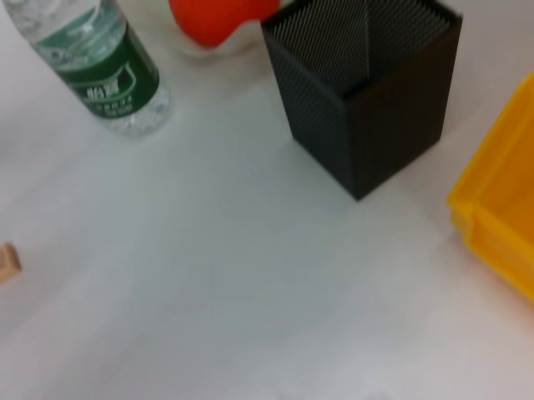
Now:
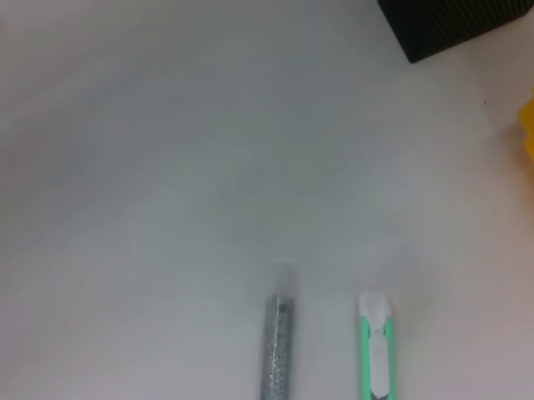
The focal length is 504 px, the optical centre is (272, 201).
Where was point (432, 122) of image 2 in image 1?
[388, 243]
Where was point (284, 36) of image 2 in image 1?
[251, 205]
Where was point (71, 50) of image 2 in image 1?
[84, 260]
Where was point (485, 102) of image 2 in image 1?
[427, 217]
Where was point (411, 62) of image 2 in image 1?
[357, 199]
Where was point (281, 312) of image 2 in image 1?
out of view
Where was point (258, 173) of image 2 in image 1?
[253, 324]
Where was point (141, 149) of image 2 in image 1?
[152, 328]
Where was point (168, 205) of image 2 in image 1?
[182, 372]
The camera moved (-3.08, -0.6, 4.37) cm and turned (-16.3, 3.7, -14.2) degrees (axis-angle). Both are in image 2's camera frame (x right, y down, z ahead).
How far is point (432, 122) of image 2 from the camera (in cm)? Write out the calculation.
In image 1: (388, 243)
Lens distortion: small
Without the rotation = (388, 243) rotated by (16.3, -3.7, 14.2) degrees = (359, 123)
Disparity in x = 359 − 432 = -73 px
Pixels from centre = 359 − 272 = 87 px
Depth = (focal length × move right − pixels from centre × move ahead) / disparity = (504 × (-3.08) − 87 × 4.37) / (-73) = (-1552.32 − 380.19) / (-73) = -1932.51 / (-73) = 26.5 cm
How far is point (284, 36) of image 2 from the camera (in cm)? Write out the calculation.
In image 1: (251, 205)
Lens distortion: small
Without the rotation = (251, 205) rotated by (16.3, -3.7, 14.2) degrees = (235, 49)
Disparity in x = 235 − 284 = -49 px
Pixels from centre = 235 − 272 = -37 px
Depth = (focal length × move right − pixels from centre × move ahead) / disparity = (504 × (-3.08) − (-37) × 4.37) / (-49) = (-1552.32 − (-161.69)) / (-49) = -1390.63 / (-49) = 28.4 cm
